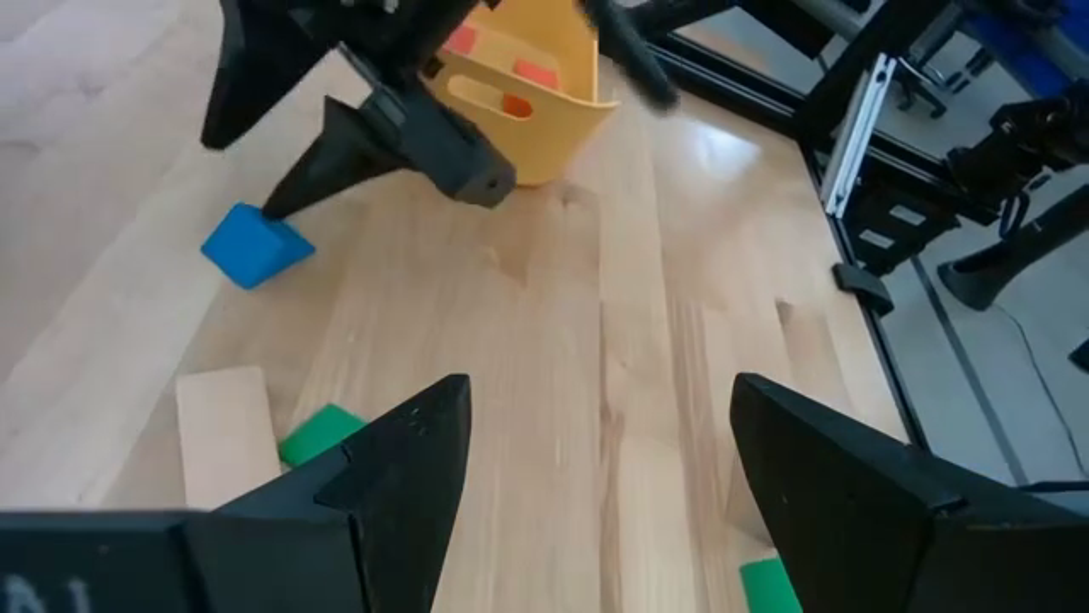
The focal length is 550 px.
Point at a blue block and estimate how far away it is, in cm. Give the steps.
Position in the image: (256, 246)
Endpoints: (224, 218), (279, 269)
Apparent size = √((279 − 224)² + (269 − 218)²) = 75 px
Actual size ≈ 3.2 cm
Depth = focal length × actual size ÷ apparent size = 550 × 3.2 ÷ 75 = 23.5 cm
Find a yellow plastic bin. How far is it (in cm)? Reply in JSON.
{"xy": [538, 111], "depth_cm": 29.6}
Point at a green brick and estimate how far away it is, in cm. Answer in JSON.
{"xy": [334, 424], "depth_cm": 22.1}
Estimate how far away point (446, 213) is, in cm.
31.6
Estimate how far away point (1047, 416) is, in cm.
205.7
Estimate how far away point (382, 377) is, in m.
0.244
